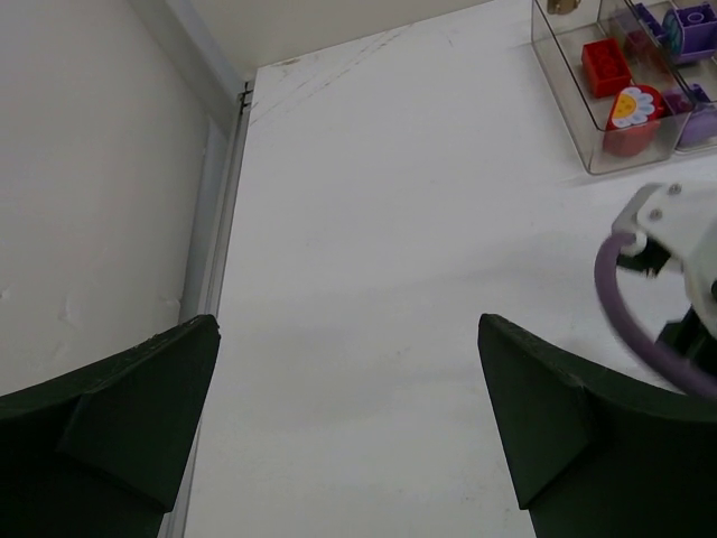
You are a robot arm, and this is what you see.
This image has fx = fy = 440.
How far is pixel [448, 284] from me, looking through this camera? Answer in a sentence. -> The distance between the lens and pixel [448, 284] is 41.4 cm.
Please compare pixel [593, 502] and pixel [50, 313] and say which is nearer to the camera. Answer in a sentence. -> Pixel [593, 502] and pixel [50, 313] differ in depth, and the closer of them is pixel [593, 502].
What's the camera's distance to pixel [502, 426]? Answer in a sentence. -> Measured from the camera, pixel [502, 426] is 12.6 cm away.
